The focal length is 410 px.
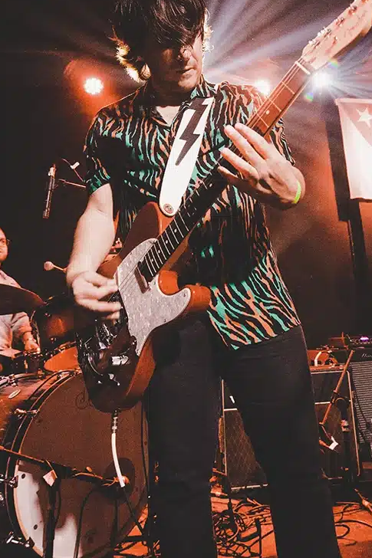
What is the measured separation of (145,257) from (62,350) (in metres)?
2.15

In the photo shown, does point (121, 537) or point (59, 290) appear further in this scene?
point (59, 290)

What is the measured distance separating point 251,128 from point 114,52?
4.89 meters

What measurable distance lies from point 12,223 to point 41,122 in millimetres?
1411

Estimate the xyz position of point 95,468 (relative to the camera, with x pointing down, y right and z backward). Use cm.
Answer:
(119, -57, -276)

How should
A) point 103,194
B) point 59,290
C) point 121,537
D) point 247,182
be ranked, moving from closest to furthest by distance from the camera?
point 247,182
point 103,194
point 121,537
point 59,290

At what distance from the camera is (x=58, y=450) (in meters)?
2.63

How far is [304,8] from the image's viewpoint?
15.2 ft

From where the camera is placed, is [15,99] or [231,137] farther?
[15,99]

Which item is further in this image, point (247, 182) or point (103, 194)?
point (103, 194)

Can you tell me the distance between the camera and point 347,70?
5.70 m

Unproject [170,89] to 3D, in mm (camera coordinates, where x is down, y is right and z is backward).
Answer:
(-726, -58, -1539)

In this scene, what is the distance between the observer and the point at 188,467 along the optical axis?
1.26 metres

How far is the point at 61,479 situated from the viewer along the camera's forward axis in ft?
8.40

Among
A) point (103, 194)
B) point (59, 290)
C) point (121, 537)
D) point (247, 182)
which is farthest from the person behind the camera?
point (59, 290)

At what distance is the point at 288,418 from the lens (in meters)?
1.16

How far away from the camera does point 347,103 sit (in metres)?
5.27

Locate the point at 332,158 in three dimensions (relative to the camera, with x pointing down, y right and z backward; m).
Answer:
(-1.79, 2.18, -5.91)

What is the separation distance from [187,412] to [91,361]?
55 cm

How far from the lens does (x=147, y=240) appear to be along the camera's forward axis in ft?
4.69

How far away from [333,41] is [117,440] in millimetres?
2648

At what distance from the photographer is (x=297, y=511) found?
1120mm

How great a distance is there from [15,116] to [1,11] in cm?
119
